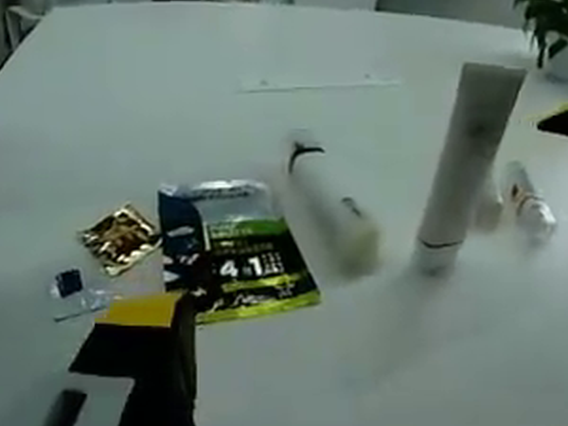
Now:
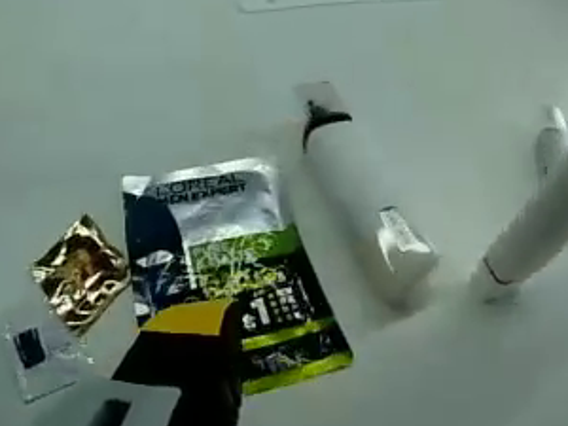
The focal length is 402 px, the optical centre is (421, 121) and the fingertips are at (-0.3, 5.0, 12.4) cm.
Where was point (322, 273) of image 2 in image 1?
[302, 246]
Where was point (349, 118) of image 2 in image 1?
[322, 150]
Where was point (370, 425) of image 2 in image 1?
[331, 344]
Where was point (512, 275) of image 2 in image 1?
[438, 235]
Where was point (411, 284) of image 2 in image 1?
[365, 248]
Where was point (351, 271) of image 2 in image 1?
[323, 246]
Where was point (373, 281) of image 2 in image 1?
[339, 249]
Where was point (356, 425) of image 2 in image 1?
[320, 344]
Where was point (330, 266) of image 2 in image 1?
[308, 242]
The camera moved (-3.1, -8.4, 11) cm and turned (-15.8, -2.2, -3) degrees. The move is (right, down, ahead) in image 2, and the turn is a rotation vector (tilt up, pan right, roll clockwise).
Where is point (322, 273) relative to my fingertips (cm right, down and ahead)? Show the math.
Same point in image 1: (302, 246)
Lens distortion: significant, but it mostly cancels in the depth
With the camera's turn undone = (302, 246) rotated by (15.8, 2.2, 3) degrees = (320, 125)
Shift in y = 125 − 273 = -148 px
Pixels from centre = 125 − 121 = 4 px
Depth = (focal length × move down − pixels from centre × move ahead) ÷ shift = (402 × (-8.4) − 4 × 11) ÷ (-148) = (-3376.8 − 44) ÷ (-148) = -3420.8 ÷ (-148) = 23.1 cm
Right of the camera ≈ -6.1 cm
Down from the camera ≈ 9.4 cm
From the fingertips = (right, down, depth) − fingertips = (-6.1, 9.4, 23.1) − (-0.3, 5.0, 12.4) = (-5.8, 4.4, 10.7) cm
Between the fingers? no
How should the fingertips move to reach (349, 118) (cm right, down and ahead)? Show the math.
Same point in image 1: (322, 150)
Lens distortion: small
With the camera's turn undone = (322, 150) rotated by (15.8, 2.2, 3) degrees = (338, 33)
Shift in y = 33 − 118 = -85 px
Pixels from centre = 33 − 121 = -88 px
Depth = (focal length × move down − pixels from centre × move ahead) ÷ shift = (402 × (-8.4) − (-88) × 11) ÷ (-85) = (-3376.8 − (-968)) ÷ (-85) = -2408.8 ÷ (-85) = 28.3 cm
Right of the camera = (x − centre x) × depth ÷ focal length = (349 − 421) × 28.3 ÷ 402 = -5.1 cm
Down from the camera = (y − centre y) × depth ÷ focal length = (118 − 121) × 28.3 ÷ 402 = -0.2 cm
From the fingertips = (right, down, depth) − fingertips = (-5.1, -0.2, 28.3) − (-0.3, 5.0, 12.4) = (-4.8, -5.2, 15.9) cm
Between the fingers? no
